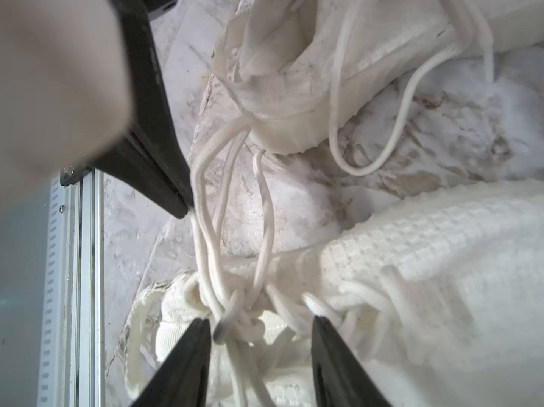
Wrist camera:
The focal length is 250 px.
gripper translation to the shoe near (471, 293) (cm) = right: 8.3; up: 0.7; forward: 1.0
